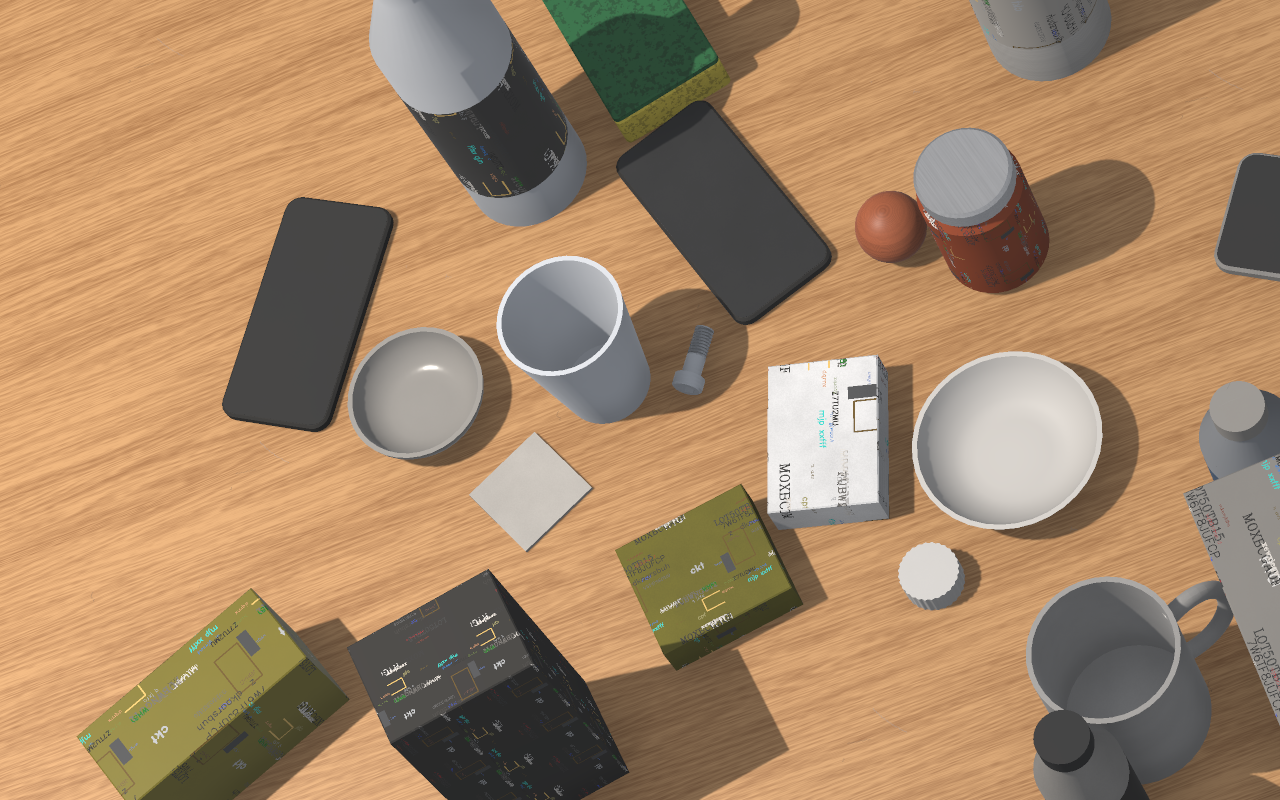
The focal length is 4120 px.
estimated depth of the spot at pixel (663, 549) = 2.39 m
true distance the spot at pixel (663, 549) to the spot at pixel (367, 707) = 0.20 m
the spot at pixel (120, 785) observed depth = 2.38 m
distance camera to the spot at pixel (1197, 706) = 2.25 m
